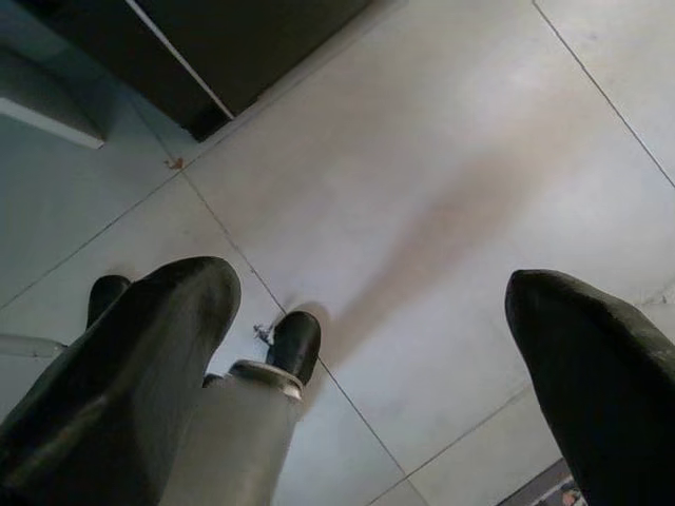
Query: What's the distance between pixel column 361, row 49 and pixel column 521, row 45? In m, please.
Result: 0.242 metres
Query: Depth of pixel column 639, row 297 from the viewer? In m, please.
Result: 0.635 metres
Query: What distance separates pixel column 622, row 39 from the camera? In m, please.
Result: 0.641 metres
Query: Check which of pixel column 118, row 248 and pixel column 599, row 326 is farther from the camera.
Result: pixel column 118, row 248
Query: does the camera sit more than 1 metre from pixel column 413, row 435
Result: no
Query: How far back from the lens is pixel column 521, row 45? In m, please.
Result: 0.641 metres
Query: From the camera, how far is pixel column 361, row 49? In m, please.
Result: 0.635 metres
